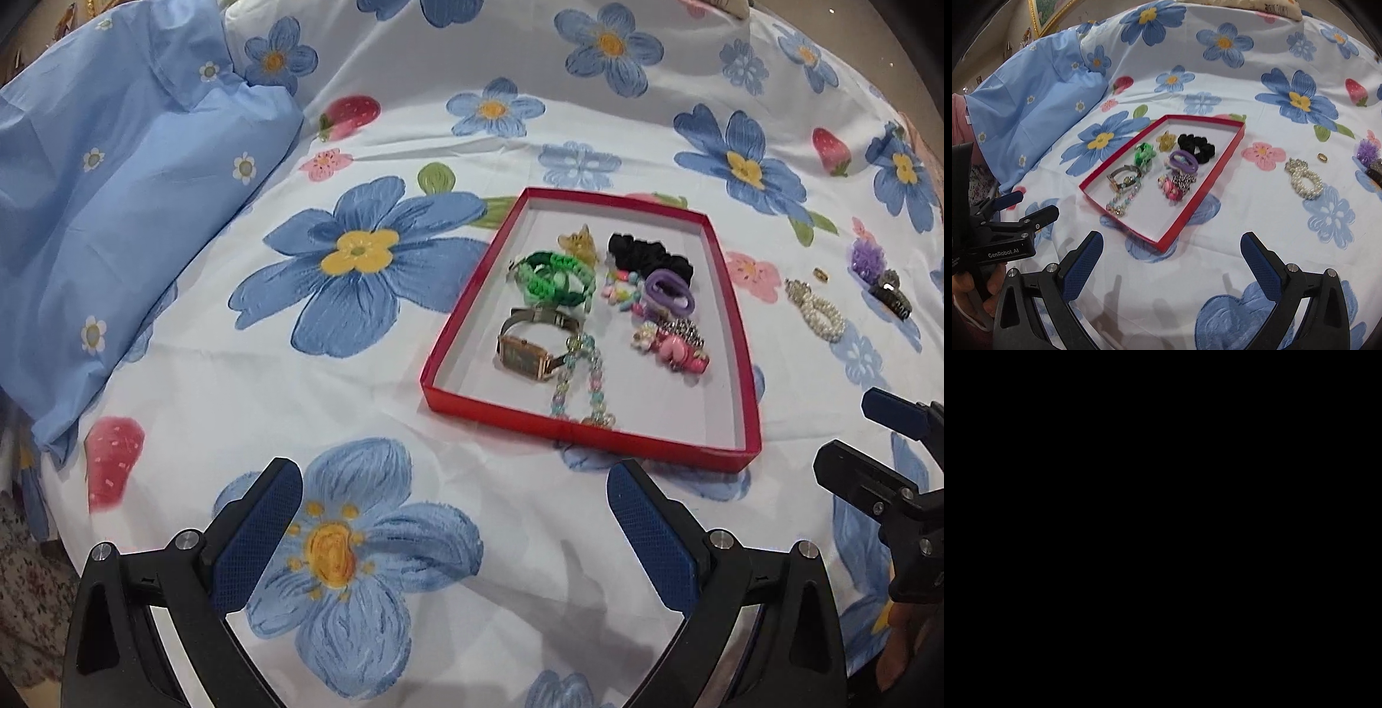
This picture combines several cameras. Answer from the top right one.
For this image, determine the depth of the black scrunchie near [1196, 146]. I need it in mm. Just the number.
308
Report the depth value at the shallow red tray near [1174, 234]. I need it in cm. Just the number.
18.8
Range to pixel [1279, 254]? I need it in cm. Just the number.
14.1
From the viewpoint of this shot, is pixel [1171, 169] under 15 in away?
Yes.
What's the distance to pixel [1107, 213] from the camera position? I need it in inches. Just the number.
9.0
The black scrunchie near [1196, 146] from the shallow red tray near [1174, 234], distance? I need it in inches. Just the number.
7.2
